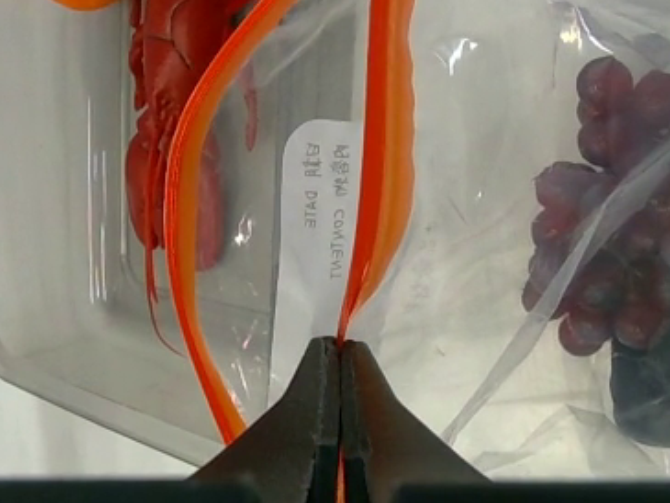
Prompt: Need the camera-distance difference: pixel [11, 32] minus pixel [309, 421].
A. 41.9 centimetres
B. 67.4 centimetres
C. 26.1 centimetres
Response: A

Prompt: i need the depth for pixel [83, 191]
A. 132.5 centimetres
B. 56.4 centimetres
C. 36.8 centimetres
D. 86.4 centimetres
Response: B

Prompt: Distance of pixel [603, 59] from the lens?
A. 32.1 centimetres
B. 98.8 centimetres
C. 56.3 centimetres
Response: A

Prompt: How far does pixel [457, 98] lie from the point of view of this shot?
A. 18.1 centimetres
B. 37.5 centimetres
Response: B

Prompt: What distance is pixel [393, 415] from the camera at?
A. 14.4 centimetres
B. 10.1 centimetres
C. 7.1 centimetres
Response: B

